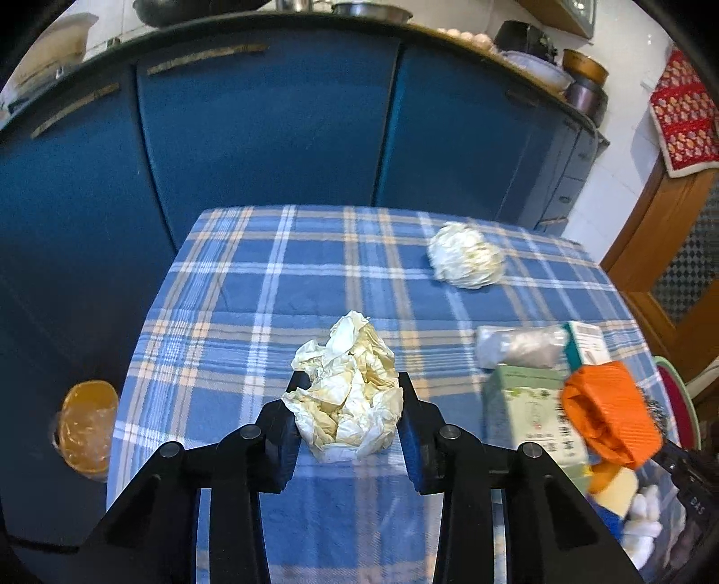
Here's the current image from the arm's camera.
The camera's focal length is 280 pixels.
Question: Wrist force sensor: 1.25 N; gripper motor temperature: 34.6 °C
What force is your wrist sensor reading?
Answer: It reads 1.25 N.

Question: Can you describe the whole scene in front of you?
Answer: I'm looking at a table with a blue plaid tablecloth in what looks like a kitchen, with dark blue cabinets and a counter holding bowls and pots behind it. A crumpled ball of pale paper is between my gripper's fingers, and another crumpled ball sits farther back on the table. Boxes, an orange item and other small things are gathered on the right.

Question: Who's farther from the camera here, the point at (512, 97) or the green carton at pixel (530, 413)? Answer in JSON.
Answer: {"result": "point at (512, 97)"}

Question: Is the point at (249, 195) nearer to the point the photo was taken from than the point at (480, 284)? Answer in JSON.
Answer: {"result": false}

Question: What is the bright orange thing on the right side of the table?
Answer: It looks like a folded or bunched-up piece of orange ribbed material, possibly a cloth or packaging.

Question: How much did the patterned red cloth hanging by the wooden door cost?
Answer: I can't tell its price from a photo.

